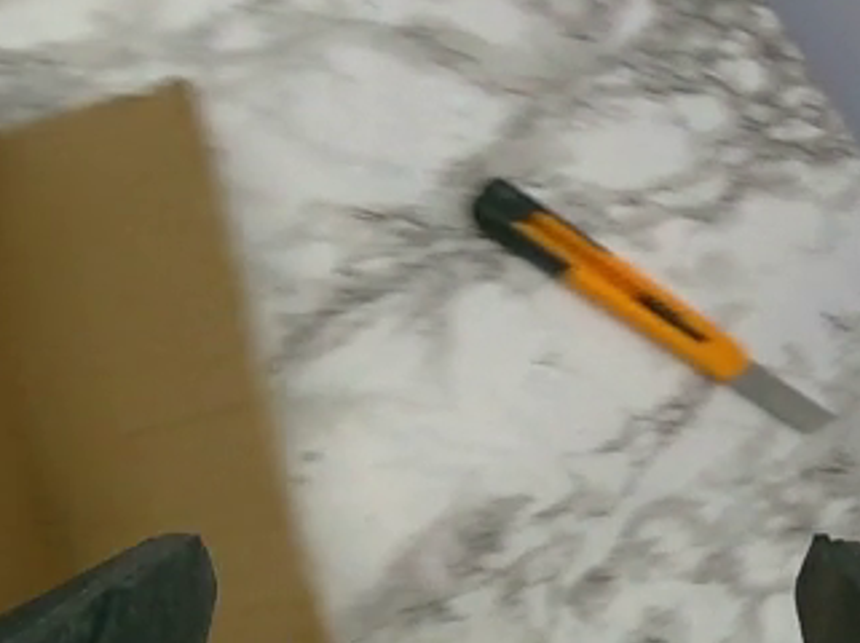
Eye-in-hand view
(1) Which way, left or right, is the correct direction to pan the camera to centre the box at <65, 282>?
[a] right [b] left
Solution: b
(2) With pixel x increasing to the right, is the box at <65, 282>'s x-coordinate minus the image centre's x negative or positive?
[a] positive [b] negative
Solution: b
